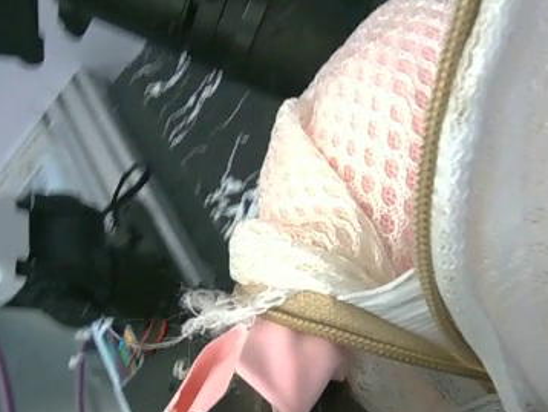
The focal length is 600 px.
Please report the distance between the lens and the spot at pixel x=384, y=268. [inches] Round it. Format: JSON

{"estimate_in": 4}

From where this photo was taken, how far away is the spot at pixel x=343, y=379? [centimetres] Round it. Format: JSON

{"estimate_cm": 11}

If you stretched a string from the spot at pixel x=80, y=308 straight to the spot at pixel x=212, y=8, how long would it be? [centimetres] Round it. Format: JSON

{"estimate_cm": 30}

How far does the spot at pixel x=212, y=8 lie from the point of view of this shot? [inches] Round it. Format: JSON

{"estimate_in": 8}

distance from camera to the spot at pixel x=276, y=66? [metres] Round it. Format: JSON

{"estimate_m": 0.22}

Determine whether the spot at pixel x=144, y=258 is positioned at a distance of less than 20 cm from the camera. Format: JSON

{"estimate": false}

